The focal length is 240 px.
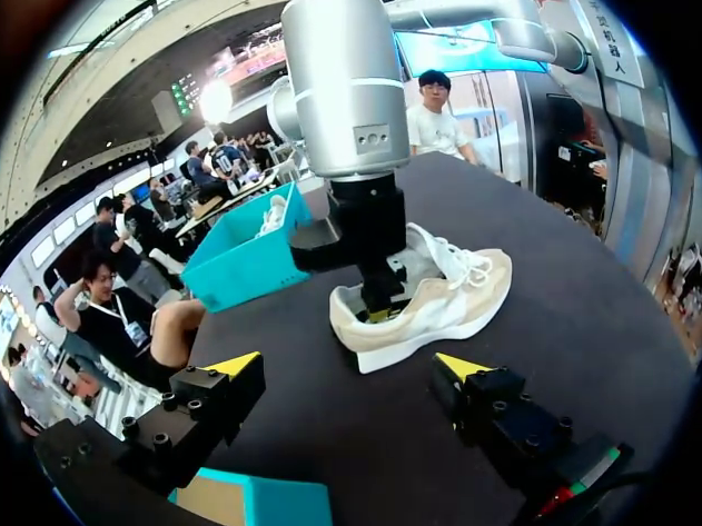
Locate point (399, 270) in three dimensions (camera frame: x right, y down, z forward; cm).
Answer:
(4.9, 0.8, 23.4)

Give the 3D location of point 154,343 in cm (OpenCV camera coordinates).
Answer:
(-75.6, 30.3, 62.8)

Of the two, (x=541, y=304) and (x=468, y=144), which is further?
(x=468, y=144)

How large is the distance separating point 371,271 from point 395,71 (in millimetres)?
193

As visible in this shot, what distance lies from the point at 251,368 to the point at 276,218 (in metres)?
0.57

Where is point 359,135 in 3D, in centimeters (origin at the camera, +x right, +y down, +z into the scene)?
(0.7, -9.4, 15.6)

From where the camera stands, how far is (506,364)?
0.780ft

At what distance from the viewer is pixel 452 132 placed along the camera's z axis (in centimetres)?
127.8

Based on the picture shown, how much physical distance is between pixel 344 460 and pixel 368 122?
1.142ft

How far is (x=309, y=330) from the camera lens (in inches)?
15.74

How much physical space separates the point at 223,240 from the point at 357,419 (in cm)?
69.0

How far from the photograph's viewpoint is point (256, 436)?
0.26 metres

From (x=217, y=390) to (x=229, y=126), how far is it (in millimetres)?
6699

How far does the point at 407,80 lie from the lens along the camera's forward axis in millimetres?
4256

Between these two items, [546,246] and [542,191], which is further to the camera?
[542,191]

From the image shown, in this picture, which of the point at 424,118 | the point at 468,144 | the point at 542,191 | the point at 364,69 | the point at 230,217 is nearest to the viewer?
the point at 364,69

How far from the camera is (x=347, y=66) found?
0.12 m

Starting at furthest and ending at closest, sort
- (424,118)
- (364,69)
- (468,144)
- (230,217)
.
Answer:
1. (468,144)
2. (424,118)
3. (230,217)
4. (364,69)

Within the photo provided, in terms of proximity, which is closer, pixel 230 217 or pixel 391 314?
pixel 391 314

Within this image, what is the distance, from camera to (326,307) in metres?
0.43

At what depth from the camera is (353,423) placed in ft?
0.82

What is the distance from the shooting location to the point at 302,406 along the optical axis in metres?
0.29

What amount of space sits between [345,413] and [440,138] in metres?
1.54
